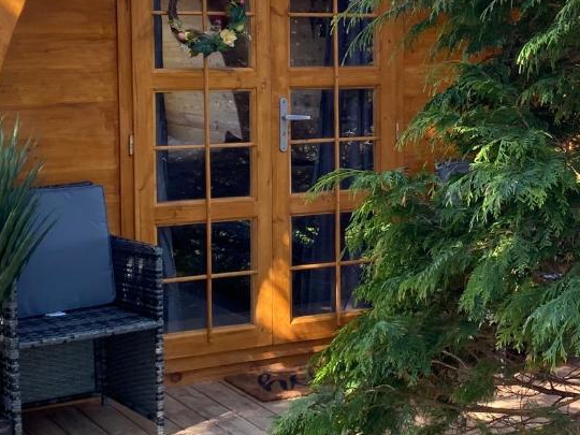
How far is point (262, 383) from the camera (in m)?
4.941
